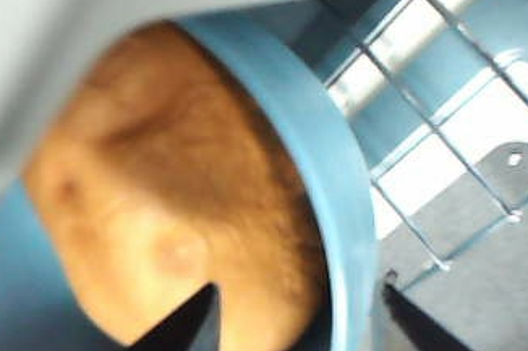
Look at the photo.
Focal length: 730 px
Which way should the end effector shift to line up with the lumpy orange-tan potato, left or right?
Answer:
The answer is left.
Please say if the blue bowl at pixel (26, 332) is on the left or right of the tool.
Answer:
For the blue bowl, it's left.
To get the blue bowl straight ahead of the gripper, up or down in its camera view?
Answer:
That's a move down.
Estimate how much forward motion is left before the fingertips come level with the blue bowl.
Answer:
Still 52mm.
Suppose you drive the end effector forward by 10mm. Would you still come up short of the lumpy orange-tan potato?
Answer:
Yep
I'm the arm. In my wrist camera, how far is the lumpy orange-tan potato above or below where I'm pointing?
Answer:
The lumpy orange-tan potato is 13mm up.
